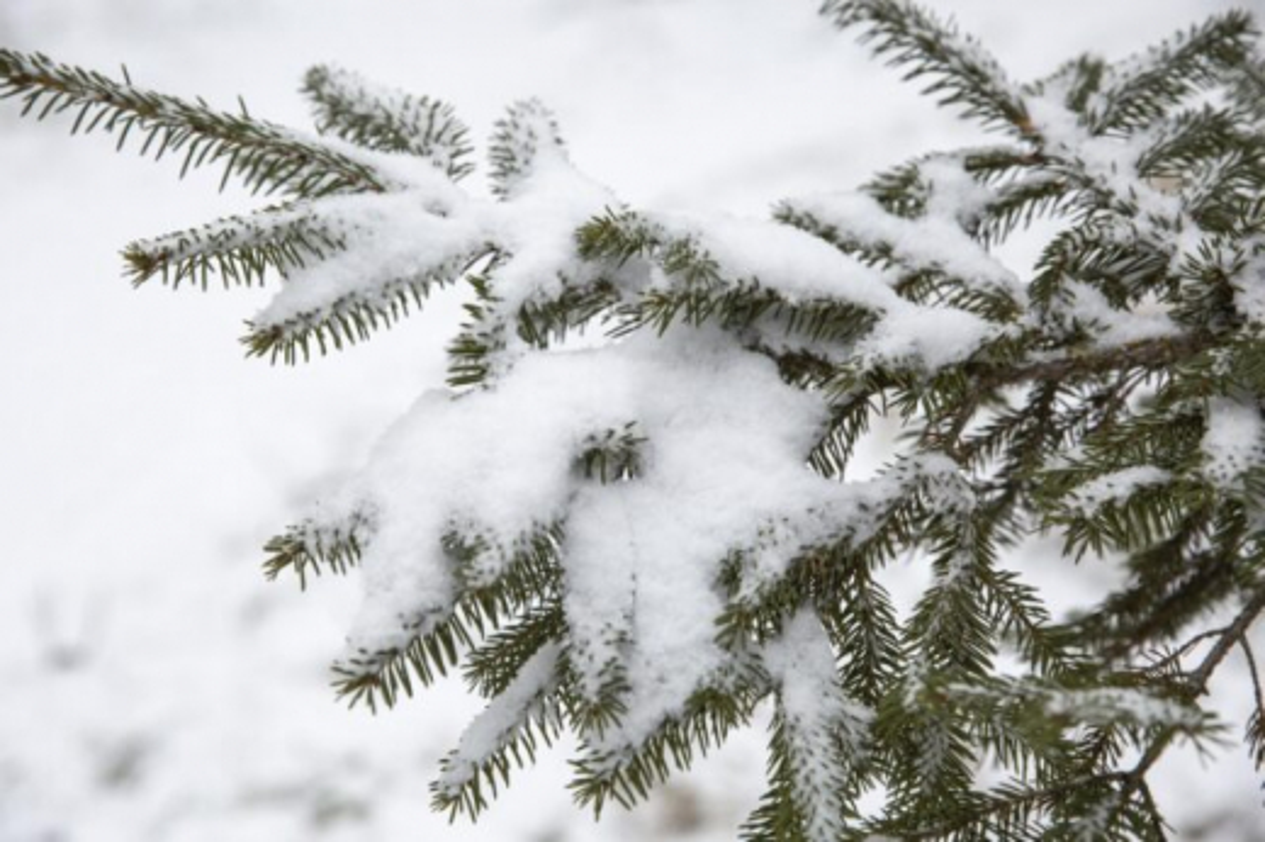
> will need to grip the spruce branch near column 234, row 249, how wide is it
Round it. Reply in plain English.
roughly 1 inch
